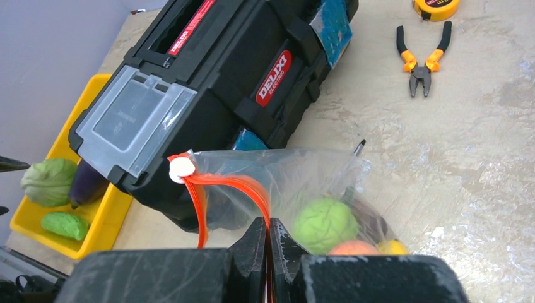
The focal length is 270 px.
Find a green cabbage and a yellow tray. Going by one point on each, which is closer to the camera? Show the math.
Green cabbage: at (47, 179), depth ≈ 52.4 cm
Yellow tray: at (103, 213), depth ≈ 47.0 cm
Compare the depths: 47.0 < 52.4
Closer: yellow tray
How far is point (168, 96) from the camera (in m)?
0.287
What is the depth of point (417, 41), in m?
0.438
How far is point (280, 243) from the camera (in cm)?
9.7
